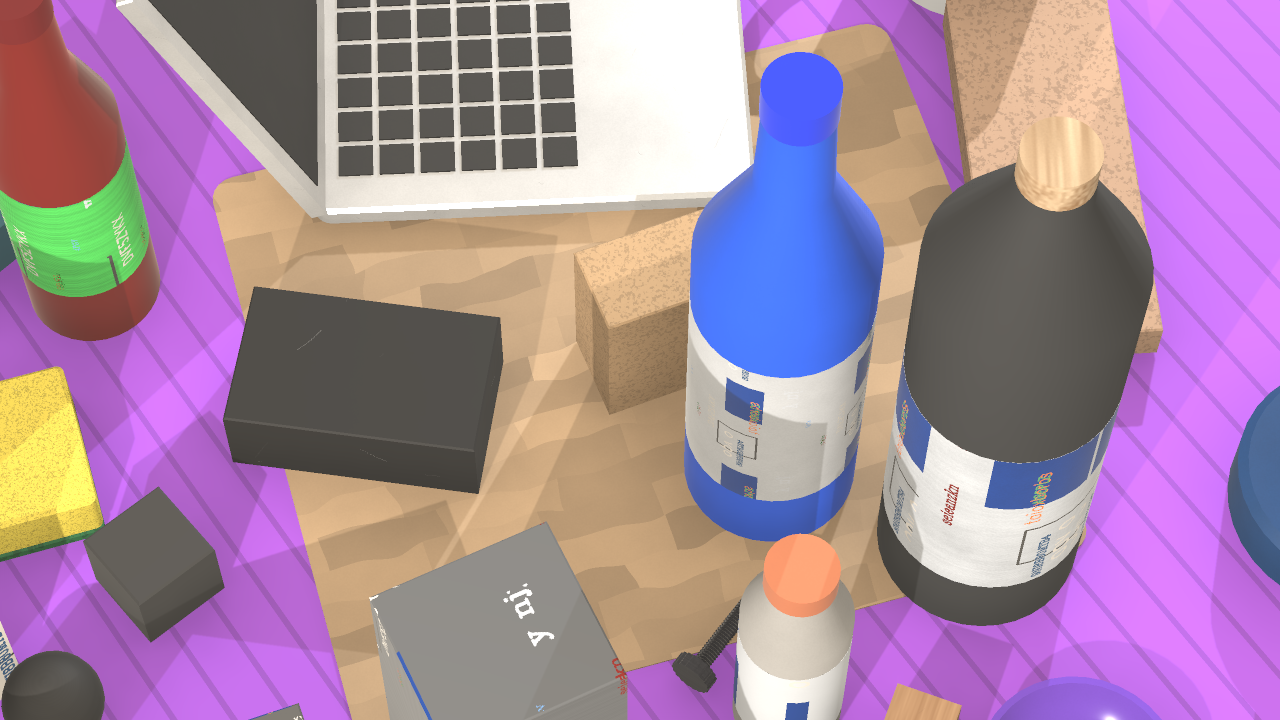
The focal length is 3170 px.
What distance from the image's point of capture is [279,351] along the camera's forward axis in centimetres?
138.8

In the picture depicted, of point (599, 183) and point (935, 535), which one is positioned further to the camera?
point (599, 183)

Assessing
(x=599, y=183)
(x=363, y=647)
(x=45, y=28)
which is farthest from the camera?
(x=599, y=183)

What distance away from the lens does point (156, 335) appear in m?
1.44

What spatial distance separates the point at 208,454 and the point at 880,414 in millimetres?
301

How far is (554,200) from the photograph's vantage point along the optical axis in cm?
146.2

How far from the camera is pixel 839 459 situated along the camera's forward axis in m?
1.35

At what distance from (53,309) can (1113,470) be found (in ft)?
1.57

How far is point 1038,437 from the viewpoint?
1218mm

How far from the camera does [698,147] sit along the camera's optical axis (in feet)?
4.84

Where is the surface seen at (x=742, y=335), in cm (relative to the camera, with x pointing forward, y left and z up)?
(123.9, -4.0, 1.0)

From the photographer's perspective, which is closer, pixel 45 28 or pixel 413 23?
pixel 45 28

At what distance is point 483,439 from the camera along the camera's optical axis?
4.569 ft

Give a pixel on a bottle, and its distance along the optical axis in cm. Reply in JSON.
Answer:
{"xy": [1011, 379], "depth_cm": 117.9}

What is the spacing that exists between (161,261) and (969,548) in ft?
1.34

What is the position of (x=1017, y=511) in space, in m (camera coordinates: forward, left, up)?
(1.274, -0.152, -0.061)

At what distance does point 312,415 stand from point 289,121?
5.87 inches

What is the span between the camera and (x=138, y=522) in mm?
1351

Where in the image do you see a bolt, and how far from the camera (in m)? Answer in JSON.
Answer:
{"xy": [701, 663], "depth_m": 1.343}
